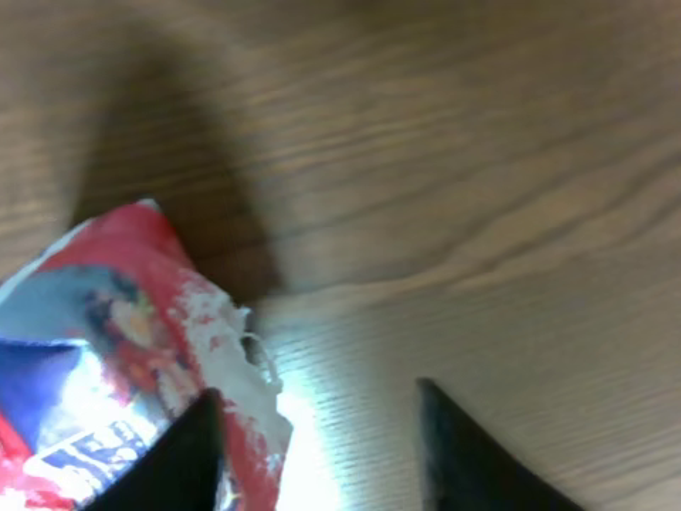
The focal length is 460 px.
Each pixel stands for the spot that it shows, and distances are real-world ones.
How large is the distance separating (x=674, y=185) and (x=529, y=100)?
9.4 cm

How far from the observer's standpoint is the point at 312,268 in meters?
0.226

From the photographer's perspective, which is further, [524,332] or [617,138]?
[524,332]

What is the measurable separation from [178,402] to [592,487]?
0.279 m

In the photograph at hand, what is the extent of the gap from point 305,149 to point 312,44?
45 millimetres

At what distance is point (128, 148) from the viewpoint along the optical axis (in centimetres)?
19.7

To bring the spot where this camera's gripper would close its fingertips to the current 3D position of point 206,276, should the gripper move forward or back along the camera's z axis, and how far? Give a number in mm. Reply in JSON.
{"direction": "forward", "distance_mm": 123}

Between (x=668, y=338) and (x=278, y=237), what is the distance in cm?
22.9

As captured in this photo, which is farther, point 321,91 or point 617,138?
point 617,138

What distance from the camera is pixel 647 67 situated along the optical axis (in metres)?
0.228

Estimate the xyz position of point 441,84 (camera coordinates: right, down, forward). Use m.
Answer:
(0.046, -0.078, 0.213)

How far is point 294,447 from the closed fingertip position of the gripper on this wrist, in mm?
173

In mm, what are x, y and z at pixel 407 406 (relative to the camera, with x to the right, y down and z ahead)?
(36, 83, 256)

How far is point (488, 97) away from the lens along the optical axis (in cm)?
21.8

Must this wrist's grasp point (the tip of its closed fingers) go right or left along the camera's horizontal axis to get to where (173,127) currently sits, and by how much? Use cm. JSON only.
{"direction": "left", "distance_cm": 6.7}

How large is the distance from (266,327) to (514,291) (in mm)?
131

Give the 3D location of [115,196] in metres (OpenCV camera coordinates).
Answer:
(-0.102, -0.027, 0.201)

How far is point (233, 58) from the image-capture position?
0.640ft

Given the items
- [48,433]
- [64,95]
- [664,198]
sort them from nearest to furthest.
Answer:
[48,433], [64,95], [664,198]

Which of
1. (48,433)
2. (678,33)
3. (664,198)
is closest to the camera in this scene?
(48,433)

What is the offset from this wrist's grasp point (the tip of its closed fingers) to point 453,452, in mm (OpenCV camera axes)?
(23, -6, -27)

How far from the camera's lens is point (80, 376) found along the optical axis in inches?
4.58

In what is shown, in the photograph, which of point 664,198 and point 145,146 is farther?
point 664,198

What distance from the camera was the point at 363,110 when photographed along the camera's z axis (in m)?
0.210

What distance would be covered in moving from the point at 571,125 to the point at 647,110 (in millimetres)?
40

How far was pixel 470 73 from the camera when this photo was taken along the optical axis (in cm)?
21.4

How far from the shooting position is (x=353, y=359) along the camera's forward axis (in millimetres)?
243
